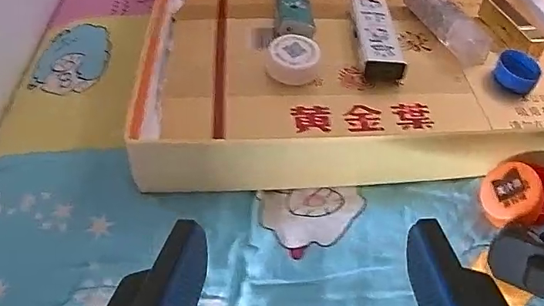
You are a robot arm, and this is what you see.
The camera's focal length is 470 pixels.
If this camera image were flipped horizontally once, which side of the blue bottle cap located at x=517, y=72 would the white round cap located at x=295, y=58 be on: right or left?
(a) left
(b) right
(b) right
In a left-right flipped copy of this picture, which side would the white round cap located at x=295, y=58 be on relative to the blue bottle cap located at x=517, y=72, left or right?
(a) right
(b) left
(a) right
